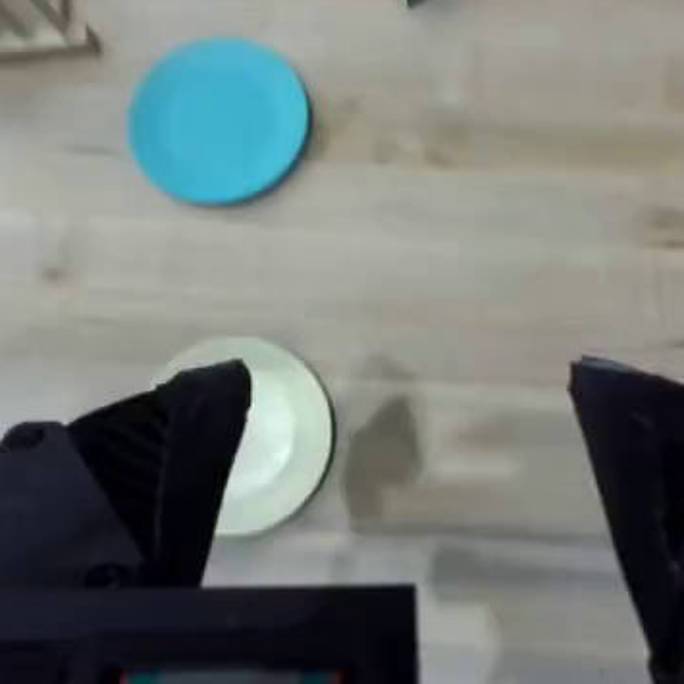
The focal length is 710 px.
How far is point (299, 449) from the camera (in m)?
0.411
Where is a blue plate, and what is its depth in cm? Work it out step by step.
Pixel: (218, 118)
Edge pixels: (130, 122), (309, 122)
Size in the image = 309 - 130 = 179 px
True size ≈ 11.4 cm
Distance from the camera = focal length * true size / size in the image = 710 * 11.4 / 179 = 45.2 cm
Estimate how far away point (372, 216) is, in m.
0.436
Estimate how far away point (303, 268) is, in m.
0.432
